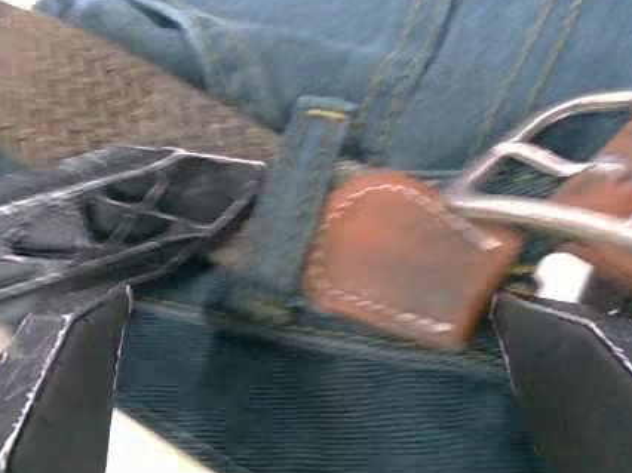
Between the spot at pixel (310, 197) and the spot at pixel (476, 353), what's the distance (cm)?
roughly 4.3 cm
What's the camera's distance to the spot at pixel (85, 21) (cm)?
I'd estimate 17.4 cm.
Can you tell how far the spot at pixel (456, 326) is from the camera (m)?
Roughly 0.102 m from the viewpoint.
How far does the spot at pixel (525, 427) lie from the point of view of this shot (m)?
It's about 0.100 m away.
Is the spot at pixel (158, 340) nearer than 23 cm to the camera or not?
yep
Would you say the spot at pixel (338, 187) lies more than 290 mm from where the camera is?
nope
